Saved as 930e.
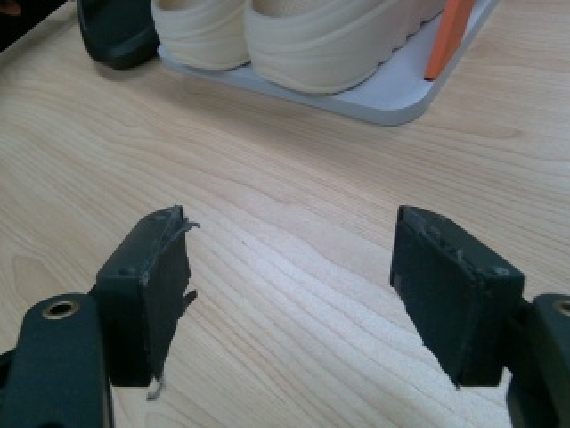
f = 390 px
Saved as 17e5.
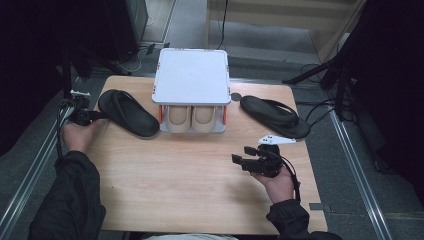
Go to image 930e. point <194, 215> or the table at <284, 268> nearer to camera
table at <284, 268>
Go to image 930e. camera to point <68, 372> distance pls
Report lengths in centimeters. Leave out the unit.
5.2
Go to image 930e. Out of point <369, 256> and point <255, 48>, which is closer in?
point <369, 256>
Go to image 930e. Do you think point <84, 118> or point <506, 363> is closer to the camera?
point <506, 363>
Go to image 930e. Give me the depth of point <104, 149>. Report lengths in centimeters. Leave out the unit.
29.6
